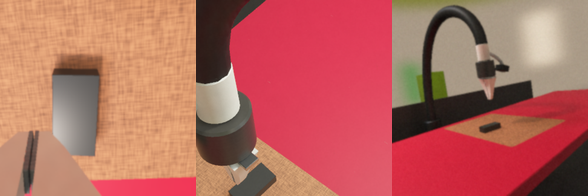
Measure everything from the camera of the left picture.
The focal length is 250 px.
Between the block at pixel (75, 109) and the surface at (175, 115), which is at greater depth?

surface at (175, 115)

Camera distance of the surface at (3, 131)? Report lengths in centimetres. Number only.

23.2

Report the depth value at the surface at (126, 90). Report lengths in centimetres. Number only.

22.7

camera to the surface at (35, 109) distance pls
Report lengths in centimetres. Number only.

22.7

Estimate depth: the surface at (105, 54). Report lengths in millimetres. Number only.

214

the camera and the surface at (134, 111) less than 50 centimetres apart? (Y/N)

Y

